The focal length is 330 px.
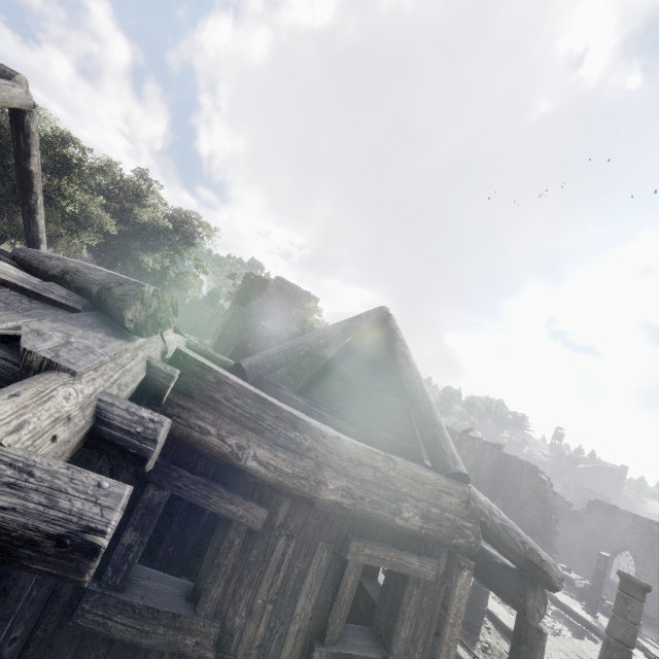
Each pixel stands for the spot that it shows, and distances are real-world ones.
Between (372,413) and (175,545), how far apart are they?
16.0ft

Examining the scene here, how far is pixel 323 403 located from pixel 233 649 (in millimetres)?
6771

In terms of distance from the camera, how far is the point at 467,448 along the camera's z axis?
2794 cm

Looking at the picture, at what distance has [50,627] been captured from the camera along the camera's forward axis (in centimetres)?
290

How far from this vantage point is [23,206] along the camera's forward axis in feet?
27.1

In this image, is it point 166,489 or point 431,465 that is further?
point 431,465

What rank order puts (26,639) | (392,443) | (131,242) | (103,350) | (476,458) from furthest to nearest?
1. (476,458)
2. (131,242)
3. (392,443)
4. (26,639)
5. (103,350)

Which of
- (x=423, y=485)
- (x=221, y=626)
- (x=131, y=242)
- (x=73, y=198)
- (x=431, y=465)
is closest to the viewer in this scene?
(x=221, y=626)

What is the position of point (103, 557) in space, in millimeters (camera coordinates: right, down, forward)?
(-2130, 2150, 3105)

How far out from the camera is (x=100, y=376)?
78.6 inches

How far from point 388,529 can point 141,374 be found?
3450mm

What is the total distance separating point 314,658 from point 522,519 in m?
29.4

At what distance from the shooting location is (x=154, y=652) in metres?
3.16

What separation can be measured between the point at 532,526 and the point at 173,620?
30284 mm

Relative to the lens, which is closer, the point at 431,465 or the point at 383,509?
the point at 383,509

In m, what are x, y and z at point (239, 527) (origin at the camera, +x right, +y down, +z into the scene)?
(-0.96, 2.11, 3.50)

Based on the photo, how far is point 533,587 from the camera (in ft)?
17.1

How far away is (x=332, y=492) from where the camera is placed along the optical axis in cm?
379

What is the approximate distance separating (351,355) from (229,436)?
269 inches

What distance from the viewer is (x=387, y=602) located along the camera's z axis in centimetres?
423

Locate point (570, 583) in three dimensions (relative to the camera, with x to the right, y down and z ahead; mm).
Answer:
(15595, 16393, 21281)

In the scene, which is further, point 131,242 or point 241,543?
point 131,242

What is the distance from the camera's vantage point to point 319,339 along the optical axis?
712 cm
